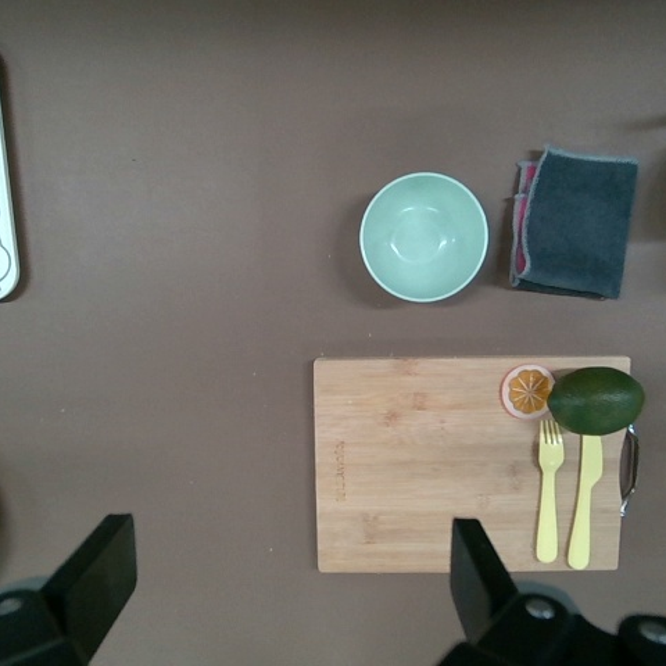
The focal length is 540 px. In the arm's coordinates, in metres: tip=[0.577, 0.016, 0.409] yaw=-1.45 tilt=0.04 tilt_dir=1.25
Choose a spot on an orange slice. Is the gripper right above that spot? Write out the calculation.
Orange slice: pixel (527, 390)
Going straight down, the gripper lands at: (333, 352)
Offset right in the picture: about 0.201 m
Offset up in the picture: about -0.038 m
Picture right, in the arm's axes = (cos(yaw), sin(yaw)) = (cos(-1.45), sin(-1.45)) = (0.121, -0.993)
Picture up, in the arm's axes = (-sin(yaw), cos(yaw)) = (0.993, 0.121)
Move = offset right * picture right + offset up * picture up = 0.201 * (0.121, -0.993) + (-0.038) * (0.993, 0.121) = (-0.013, -0.204) m
New position = tip + move = (0.577, 0.016) + (-0.013, -0.204) = (0.564, -0.188) m
Length of the move = sqrt((-0.013)^2 + (-0.204)^2) = 0.204 m
Lined up (within 0.02 m)? 0.204 >= 0.02, so no
